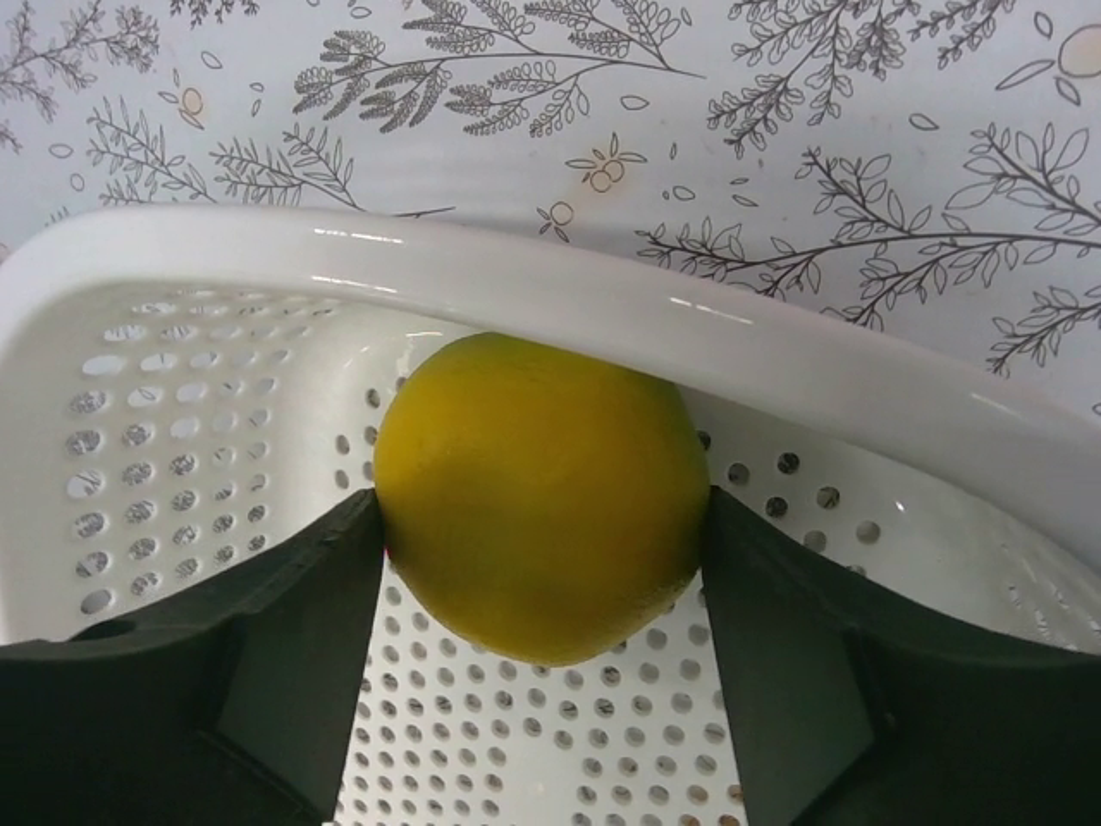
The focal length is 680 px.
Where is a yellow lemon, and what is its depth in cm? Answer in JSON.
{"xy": [541, 472], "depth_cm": 12.3}
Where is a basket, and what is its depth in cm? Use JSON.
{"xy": [209, 360], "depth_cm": 16.9}
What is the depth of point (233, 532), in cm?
20.6
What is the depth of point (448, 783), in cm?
23.6
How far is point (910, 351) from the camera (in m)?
0.072
